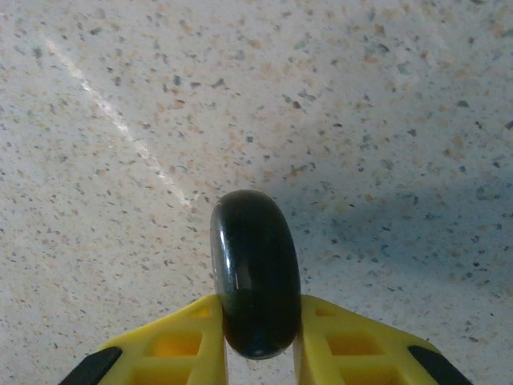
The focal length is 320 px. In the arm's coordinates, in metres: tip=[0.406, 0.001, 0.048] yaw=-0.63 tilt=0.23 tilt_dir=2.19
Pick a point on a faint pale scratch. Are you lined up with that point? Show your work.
Faint pale scratch: at (119, 120)
Spot straight below the gripper: (262, 312)
Error right in the image ≈ -0.065 m
Error up in the image ≈ 0.049 m
Image right, in the arm's axes = (cos(yaw), sin(yaw)) = (cos(-0.63), sin(-0.63)) = (0.808, -0.589)
Image up, in the arm's axes = (-sin(yaw), cos(yaw)) = (0.589, 0.808)
Move = error right * image right + error up * image up = -0.065 * (0.808, -0.589) + 0.049 * (0.589, 0.808) = (-0.024, 0.078) m
New position = tip + move = (0.406, 0.001) + (-0.024, 0.078) = (0.382, 0.079) m
Length of the move = sqrt((-0.024)^2 + 0.078^2) = 0.082 m
Lined up (within 0.02 m)? 0.082 >= 0.02, so no
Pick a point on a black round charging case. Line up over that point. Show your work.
Black round charging case: at (256, 273)
Spot straight below the gripper: (262, 312)
Error right in the image ≈ 0.001 m
Error up in the image ≈ 0.021 m
Image right, in the arm's axes = (cos(yaw), sin(yaw)) = (cos(-0.63), sin(-0.63)) = (0.808, -0.589)
Image up, in the arm's axes = (-sin(yaw), cos(yaw)) = (0.589, 0.808)
Move = error right * image right + error up * image up = 0.001 * (0.808, -0.589) + 0.021 * (0.589, 0.808) = (0.013, 0.016) m
New position = tip + move = (0.406, 0.001) + (0.013, 0.016) = (0.419, 0.017) m
Length of the move = sqrt(0.013^2 + 0.016^2) = 0.021 m
Lined up before moving (within 0.02 m)? 0.021 >= 0.02, so no
